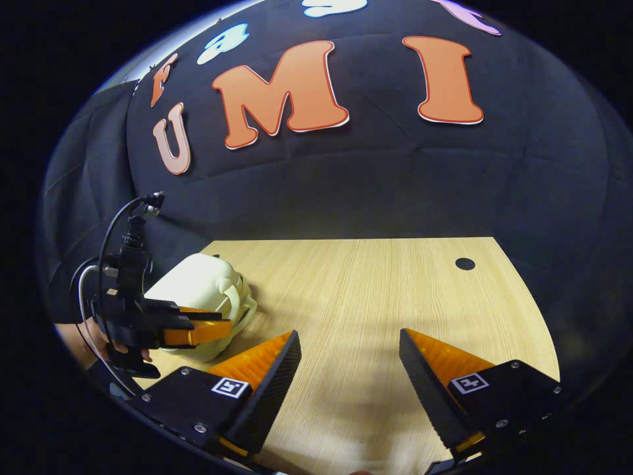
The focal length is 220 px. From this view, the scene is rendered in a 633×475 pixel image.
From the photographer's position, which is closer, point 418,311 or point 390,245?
point 418,311

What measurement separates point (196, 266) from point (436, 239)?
0.63 meters

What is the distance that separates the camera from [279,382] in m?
0.09

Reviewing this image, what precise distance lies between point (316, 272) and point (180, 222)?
0.70m

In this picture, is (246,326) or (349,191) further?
(349,191)

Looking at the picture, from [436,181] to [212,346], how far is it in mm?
629

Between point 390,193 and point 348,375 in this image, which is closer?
point 348,375

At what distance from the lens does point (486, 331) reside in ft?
0.85

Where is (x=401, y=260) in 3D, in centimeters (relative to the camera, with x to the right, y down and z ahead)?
(21.8, 6.8, 51.0)

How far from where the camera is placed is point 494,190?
38.3 cm

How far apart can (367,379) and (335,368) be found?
0.200 feet

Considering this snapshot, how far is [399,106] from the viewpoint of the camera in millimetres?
343

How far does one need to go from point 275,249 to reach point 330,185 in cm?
30.5

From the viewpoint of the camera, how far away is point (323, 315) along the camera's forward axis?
0.41m

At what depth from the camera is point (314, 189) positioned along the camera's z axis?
557 mm

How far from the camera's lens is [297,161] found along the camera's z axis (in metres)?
0.51

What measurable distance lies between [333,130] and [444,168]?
0.915 feet

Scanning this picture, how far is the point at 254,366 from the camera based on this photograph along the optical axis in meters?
0.09

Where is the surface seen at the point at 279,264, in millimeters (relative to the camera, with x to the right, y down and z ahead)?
(-111, 88, 613)

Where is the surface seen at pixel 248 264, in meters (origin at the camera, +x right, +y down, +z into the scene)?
(-0.221, 0.095, 0.648)

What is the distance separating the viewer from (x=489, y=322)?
0.27 metres

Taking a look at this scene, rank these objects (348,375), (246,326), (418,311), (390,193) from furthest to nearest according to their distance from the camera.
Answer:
(390,193), (246,326), (418,311), (348,375)

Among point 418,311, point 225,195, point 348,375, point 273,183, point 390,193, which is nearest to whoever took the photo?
point 348,375
